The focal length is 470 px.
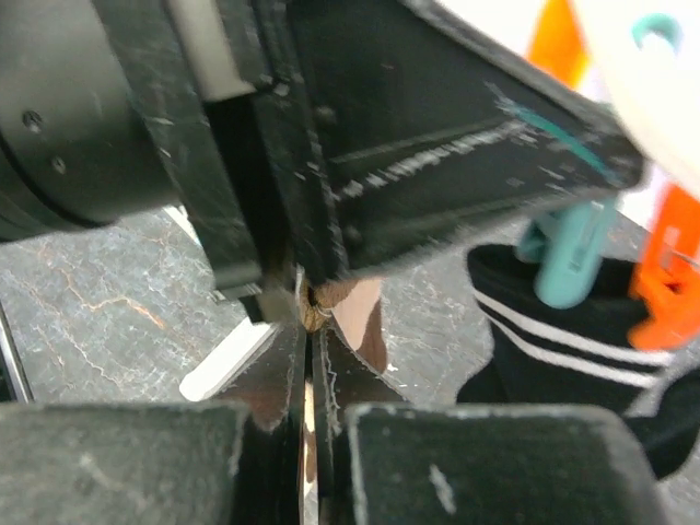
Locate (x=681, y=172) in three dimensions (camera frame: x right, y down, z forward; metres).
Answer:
(0.068, -0.019, 0.102)

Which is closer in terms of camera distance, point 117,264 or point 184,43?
point 184,43

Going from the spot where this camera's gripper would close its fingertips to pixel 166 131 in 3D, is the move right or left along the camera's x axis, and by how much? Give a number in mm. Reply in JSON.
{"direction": "left", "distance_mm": 19}

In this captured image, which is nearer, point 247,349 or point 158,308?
point 247,349

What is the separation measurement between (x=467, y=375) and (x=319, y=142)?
0.45 m

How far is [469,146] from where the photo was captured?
109 mm

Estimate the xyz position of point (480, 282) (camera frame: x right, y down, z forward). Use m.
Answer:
(0.045, 0.007, 0.169)

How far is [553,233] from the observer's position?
138mm

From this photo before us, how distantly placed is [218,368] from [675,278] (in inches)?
17.86

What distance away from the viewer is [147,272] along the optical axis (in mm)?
603

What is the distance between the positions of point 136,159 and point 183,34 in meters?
0.03

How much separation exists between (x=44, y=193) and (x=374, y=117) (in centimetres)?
7.2

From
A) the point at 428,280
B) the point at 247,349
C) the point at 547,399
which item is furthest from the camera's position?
the point at 428,280

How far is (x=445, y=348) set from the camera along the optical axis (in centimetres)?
52.6

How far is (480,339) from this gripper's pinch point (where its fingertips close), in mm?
415

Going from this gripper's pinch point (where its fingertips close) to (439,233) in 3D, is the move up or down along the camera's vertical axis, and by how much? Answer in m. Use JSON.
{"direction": "up", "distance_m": 0.024}

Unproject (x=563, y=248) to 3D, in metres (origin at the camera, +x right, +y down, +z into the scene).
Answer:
(0.059, -0.004, 0.136)

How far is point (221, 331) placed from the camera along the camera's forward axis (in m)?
0.55

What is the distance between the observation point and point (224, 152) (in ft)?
0.28

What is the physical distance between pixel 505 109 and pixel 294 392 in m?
0.07

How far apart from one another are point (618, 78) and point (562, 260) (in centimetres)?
5.1

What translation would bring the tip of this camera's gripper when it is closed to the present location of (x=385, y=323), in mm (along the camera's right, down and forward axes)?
(52, 52, 397)

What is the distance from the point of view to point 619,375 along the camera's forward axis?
15.3 centimetres

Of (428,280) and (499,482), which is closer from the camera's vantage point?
(499,482)

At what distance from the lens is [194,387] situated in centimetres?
49.3

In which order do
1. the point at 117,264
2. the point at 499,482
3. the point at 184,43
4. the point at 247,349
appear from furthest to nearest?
the point at 117,264
the point at 247,349
the point at 184,43
the point at 499,482

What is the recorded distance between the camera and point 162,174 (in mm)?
96
